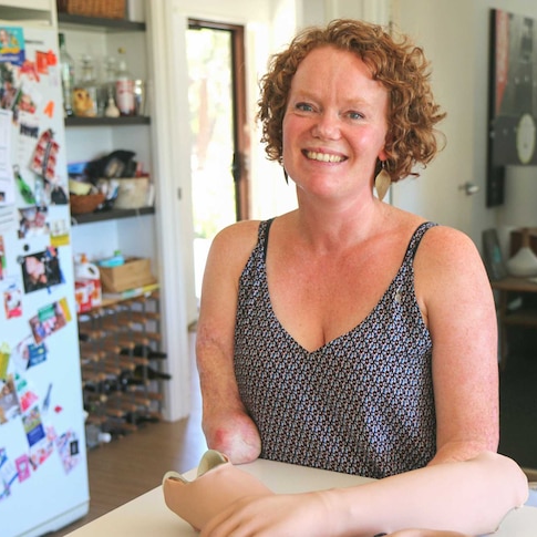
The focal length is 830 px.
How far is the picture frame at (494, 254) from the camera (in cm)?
447.3
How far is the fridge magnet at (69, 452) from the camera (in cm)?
281.8
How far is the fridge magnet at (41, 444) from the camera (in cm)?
268.4
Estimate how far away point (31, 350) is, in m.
2.617
